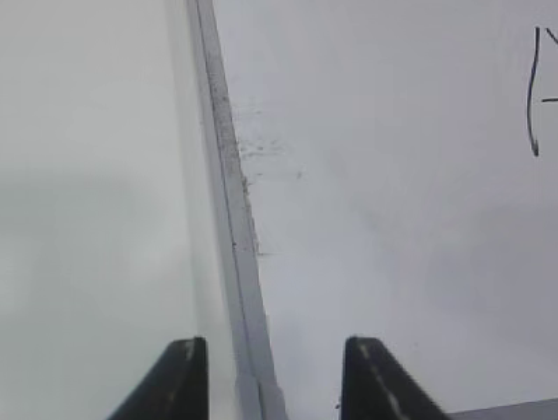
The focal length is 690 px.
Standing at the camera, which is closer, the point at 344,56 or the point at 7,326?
the point at 7,326

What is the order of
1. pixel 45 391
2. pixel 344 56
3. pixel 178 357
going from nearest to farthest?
pixel 178 357, pixel 45 391, pixel 344 56

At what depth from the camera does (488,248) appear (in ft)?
1.22

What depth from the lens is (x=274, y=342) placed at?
1.099ft

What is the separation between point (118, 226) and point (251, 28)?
0.18 metres

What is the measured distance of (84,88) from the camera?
43.8cm

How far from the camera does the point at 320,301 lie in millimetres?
348

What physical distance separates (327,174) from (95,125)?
0.15m

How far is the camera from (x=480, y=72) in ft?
1.48

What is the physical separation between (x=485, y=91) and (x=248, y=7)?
0.567 feet

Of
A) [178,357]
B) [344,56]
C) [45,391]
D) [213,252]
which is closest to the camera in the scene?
[178,357]

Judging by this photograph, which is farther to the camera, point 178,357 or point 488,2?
point 488,2

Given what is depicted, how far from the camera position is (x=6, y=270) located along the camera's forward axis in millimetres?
357

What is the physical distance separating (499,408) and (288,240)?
0.430 ft

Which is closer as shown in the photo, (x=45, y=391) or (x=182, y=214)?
(x=45, y=391)

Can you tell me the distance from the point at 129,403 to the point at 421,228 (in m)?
0.30

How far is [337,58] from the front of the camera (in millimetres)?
456

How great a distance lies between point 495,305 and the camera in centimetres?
35.0

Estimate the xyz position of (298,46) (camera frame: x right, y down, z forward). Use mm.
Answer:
(13, -109, 461)

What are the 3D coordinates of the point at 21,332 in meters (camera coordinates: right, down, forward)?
(-0.126, 0.060, 0.336)

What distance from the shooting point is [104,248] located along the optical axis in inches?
14.42

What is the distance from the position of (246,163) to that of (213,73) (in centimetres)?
7.9

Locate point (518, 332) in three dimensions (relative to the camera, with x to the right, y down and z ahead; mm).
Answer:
(117, 60, 342)
